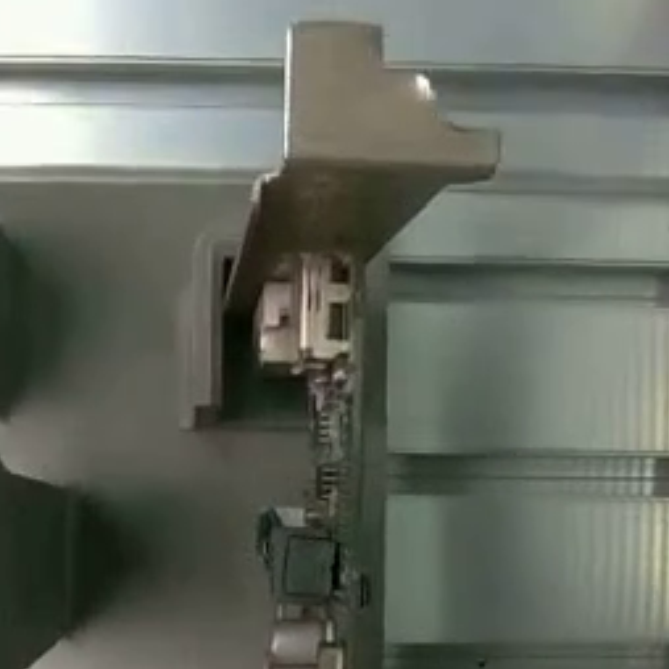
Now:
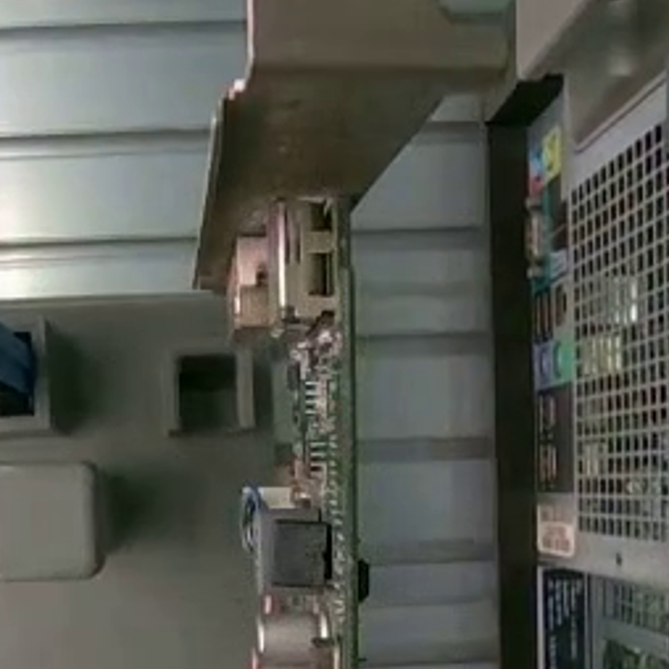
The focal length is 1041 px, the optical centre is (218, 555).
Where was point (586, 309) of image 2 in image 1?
out of view
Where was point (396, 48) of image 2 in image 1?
moved
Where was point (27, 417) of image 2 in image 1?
out of view
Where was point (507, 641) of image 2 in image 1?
out of view
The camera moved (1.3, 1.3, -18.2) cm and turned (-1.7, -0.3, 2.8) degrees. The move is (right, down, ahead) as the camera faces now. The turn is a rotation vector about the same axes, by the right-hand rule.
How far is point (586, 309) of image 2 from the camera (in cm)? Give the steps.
Match in image 1: out of view, so can't triangulate
Depth ≈ 33.0 cm
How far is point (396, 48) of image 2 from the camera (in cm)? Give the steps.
Match in image 1: it moved, so can't triangulate
Depth ≈ 9.3 cm
